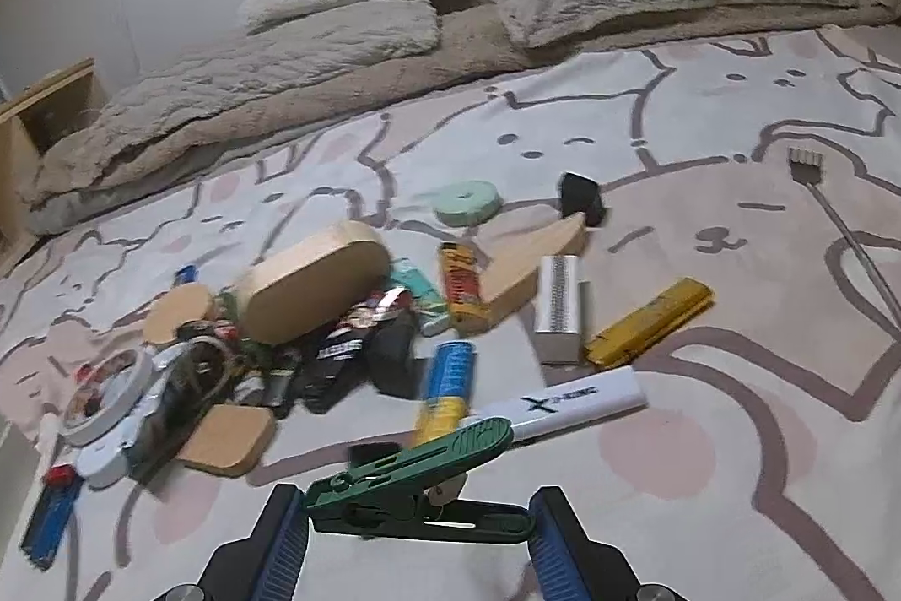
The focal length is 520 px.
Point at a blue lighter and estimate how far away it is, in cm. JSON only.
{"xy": [49, 521], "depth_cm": 26.7}
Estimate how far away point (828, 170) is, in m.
0.269
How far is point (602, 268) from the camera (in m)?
0.281
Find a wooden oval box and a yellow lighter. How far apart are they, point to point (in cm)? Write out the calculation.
Wooden oval box: pixel (315, 280), depth ≈ 27.3 cm
Yellow lighter: pixel (652, 310), depth ≈ 23.3 cm
Offset in the image plane ≈ 16.9 cm
Depth offset = 27.3 - 23.3 = 4.0 cm
Distance = √(offset in the image plane² + depth offset²) = √(16.9² + 4.0²) = 17.4 cm
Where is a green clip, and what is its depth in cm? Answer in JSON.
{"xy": [416, 487], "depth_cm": 10.3}
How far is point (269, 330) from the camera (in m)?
0.284
